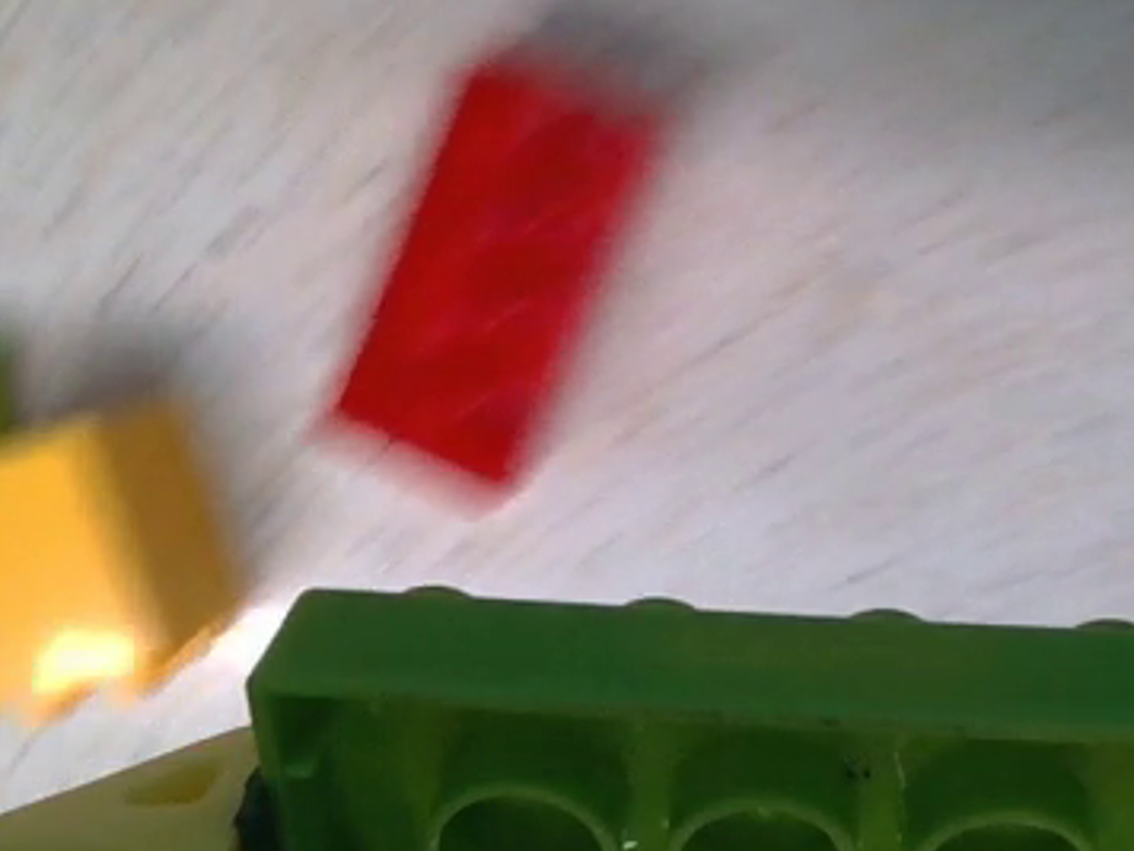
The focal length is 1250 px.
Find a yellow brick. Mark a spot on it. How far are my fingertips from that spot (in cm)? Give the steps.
Where the fingertips would meet: pixel (768, 795), depth: about 9.3 cm
Yellow brick: pixel (84, 572), depth: about 18.8 cm
Ahead = object depth - fingertip depth = 18.8 - 9.3 = 9.5 cm
Right of the fingertips: about -10.2 cm
Down from the fingertips: about 0.2 cm
Distance = sqrt(ahead^2 + right^2 + down^2) = sqrt(9.5^2 + (-10.2)^2 + 0.2^2) = 13.9 cm
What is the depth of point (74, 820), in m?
0.07
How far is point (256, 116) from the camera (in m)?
0.21
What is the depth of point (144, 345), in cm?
21.5
